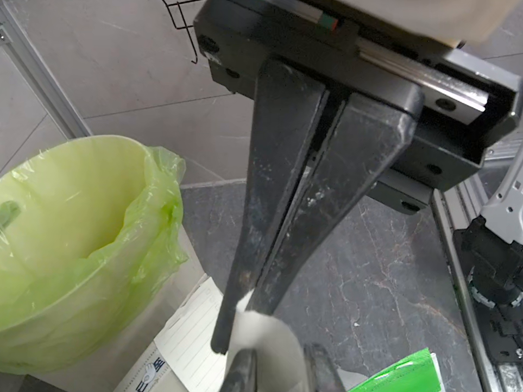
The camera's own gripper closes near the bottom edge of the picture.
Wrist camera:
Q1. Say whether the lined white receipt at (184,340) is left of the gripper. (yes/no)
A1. yes

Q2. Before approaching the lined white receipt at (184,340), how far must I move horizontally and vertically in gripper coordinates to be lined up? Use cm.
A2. left by 8.5, down by 19.0

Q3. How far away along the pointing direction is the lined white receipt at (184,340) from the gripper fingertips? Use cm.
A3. 16.2

